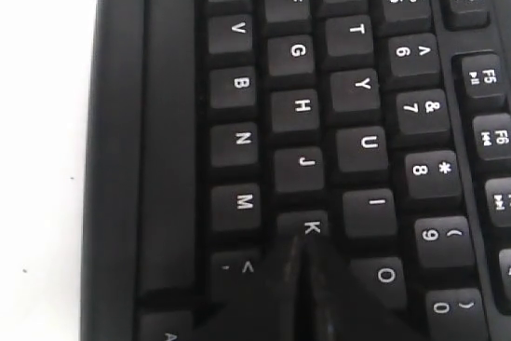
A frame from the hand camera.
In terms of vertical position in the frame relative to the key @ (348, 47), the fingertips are further down.
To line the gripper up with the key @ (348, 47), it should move 15 millimetres right and 58 millimetres up.
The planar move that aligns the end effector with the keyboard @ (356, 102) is 17 millimetres right and 42 millimetres up.
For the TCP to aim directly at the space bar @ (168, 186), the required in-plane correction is 40 millimetres left and 19 millimetres up.
